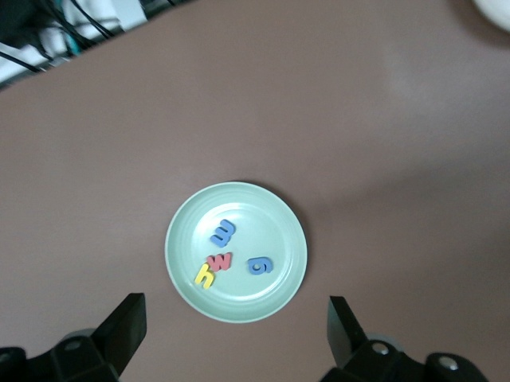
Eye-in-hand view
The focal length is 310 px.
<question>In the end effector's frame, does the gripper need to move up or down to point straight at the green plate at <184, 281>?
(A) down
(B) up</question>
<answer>A</answer>
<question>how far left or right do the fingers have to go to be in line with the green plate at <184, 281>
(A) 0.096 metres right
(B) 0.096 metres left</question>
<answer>B</answer>
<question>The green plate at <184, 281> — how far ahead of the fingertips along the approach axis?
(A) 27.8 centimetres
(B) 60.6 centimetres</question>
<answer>A</answer>
